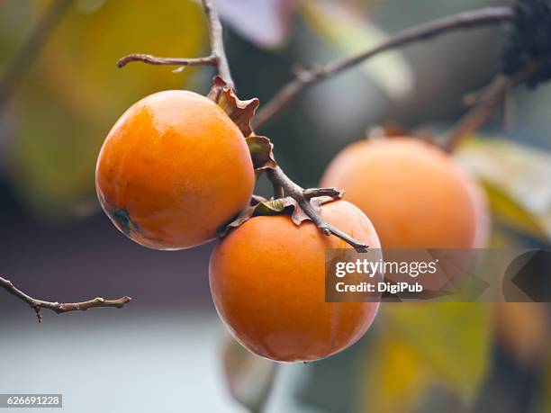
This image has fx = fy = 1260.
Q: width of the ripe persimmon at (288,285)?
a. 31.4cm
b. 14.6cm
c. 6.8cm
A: c.
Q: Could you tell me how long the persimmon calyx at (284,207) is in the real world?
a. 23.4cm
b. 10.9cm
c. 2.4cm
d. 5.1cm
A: d.
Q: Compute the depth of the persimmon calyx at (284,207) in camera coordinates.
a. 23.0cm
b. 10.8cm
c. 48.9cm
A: c.
